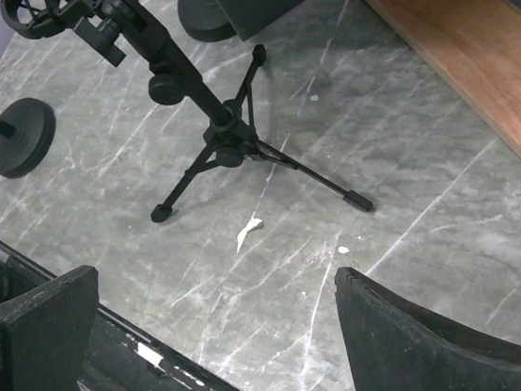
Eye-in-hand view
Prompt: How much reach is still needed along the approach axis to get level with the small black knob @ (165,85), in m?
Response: 0.132 meters

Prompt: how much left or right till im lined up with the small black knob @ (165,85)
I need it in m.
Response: 0.032 meters left

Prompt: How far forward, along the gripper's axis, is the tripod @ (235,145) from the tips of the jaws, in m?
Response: 0.171 meters

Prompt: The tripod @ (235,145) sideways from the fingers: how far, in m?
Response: 0.009 meters right

